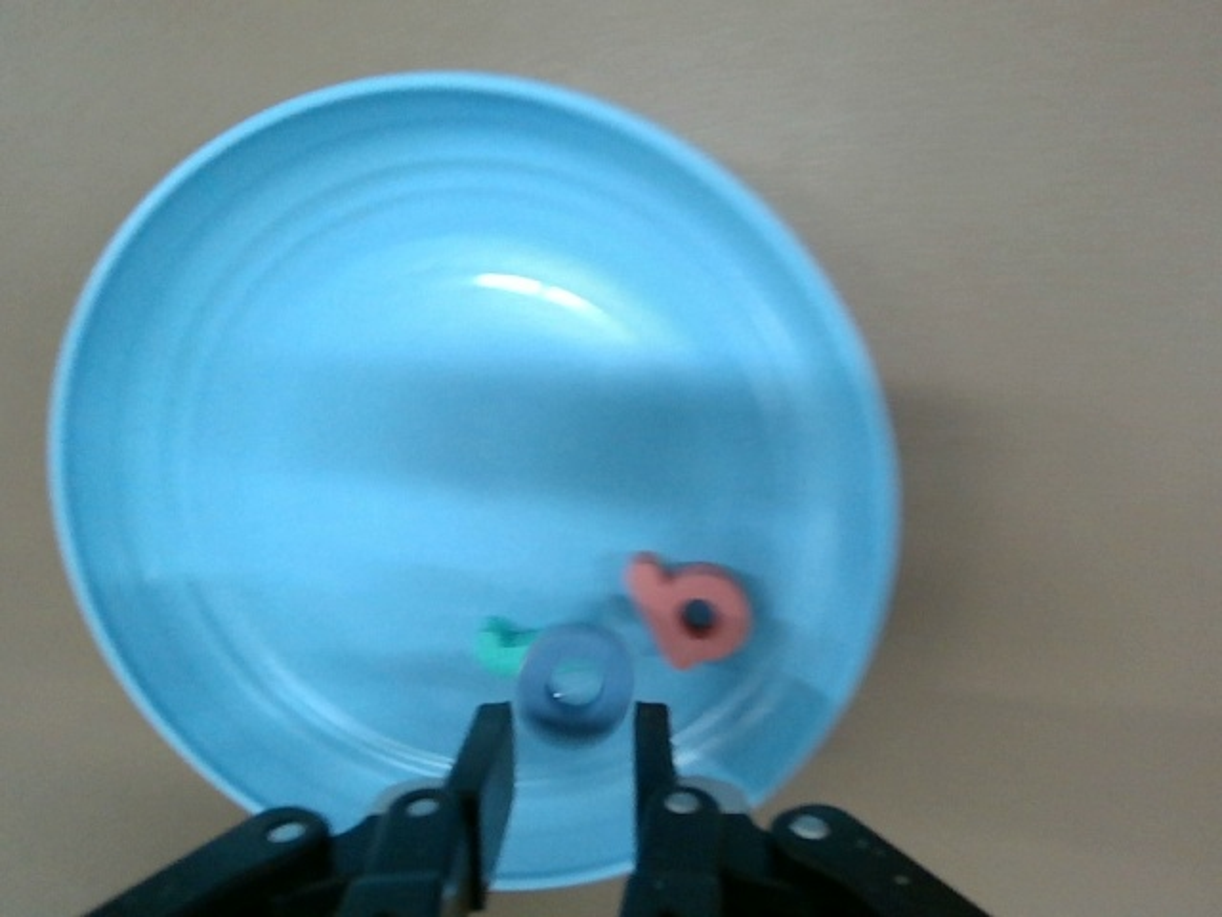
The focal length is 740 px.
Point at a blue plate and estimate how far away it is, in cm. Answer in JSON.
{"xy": [287, 268], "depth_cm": 17.6}
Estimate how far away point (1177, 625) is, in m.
0.192
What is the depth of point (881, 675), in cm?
20.2
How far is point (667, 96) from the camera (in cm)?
17.0
